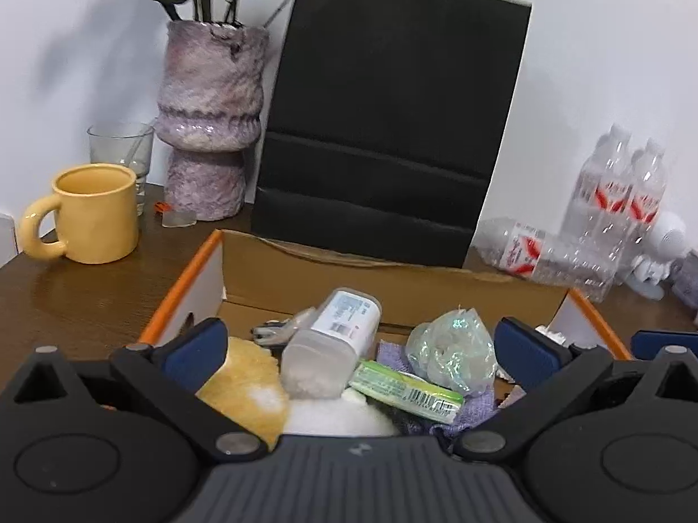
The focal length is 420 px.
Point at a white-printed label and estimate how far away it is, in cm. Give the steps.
Position in the image: (350, 316)
Edges: (325, 305), (374, 333)
Size in pixels = sqrt((374 - 325)**2 + (333 - 305)**2) = 56 px
Physical size ~ 3.8 cm
Distance from the camera = focal length * physical size / size in pixels = 420 * 3.8 / 56 = 28.5 cm
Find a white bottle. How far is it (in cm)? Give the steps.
Position in the image: (319, 360)
Edges: (301, 328), (357, 363)
Size in pixels = sqrt((357 - 301)**2 + (363 - 328)**2) = 66 px
Physical size ~ 4.0 cm
Distance from the camera = focal length * physical size / size in pixels = 420 * 4.0 / 66 = 25.5 cm
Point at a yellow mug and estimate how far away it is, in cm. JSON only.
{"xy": [91, 200], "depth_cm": 33.6}
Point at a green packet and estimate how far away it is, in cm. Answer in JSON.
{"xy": [413, 395], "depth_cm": 22.1}
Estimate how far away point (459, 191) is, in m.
0.457
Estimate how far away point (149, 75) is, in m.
0.541
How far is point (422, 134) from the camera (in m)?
0.440
